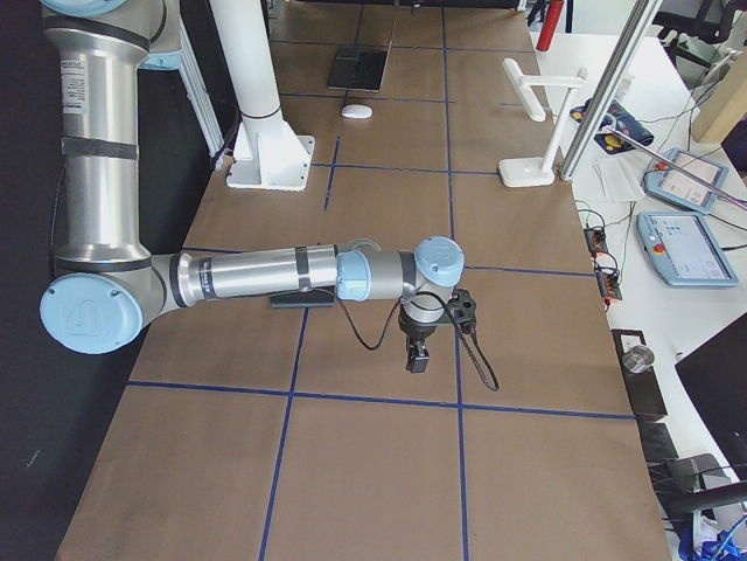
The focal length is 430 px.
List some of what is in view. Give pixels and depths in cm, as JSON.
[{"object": "white computer mouse", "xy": [356, 111], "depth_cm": 163.1}, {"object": "black mouse pad", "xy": [300, 298], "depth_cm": 115.1}, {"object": "black box", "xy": [643, 389], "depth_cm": 106.8}, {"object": "dark blue patterned pouch", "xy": [614, 118], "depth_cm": 176.1}, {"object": "metal reacher stick", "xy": [702, 178], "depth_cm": 153.9}, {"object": "white folded cloth", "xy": [615, 179], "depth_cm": 158.3}]
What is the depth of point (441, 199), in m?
1.393
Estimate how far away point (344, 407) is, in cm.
100.3
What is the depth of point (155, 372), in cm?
105.6
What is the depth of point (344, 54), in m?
1.878
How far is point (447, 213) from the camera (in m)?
1.356
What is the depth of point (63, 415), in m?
0.964
